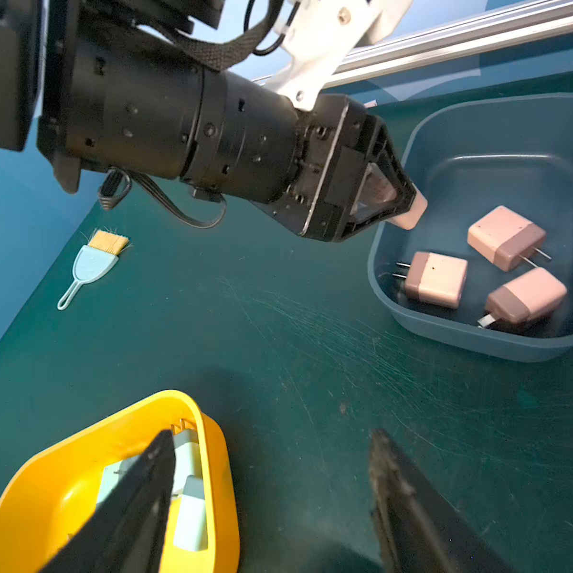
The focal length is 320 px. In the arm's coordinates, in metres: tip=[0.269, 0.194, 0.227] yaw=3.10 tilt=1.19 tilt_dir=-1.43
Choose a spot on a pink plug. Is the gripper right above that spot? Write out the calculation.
Pink plug: pixel (434, 279)
Spot straight below the gripper: (379, 518)
Gap right in the image ≈ 0.092 m
Gap up in the image ≈ 0.169 m
Image right, in the arm's axes = (cos(yaw), sin(yaw)) = (cos(3.10), sin(3.10)) = (-0.999, 0.042)
Image up, in the arm's axes = (-sin(yaw), cos(yaw)) = (-0.042, -0.999)
Move = gap right · image right + gap up · image up = 0.092 · (-0.999, 0.042) + 0.169 · (-0.042, -0.999) = (-0.099, -0.165) m
New position = tip + move = (0.269, 0.194) + (-0.099, -0.165) = (0.170, 0.029) m
Distance to move = √((-0.099)² + (-0.165)²) = 0.192 m
Lined up (within 0.02 m)? 0.192 ≥ 0.02, so no
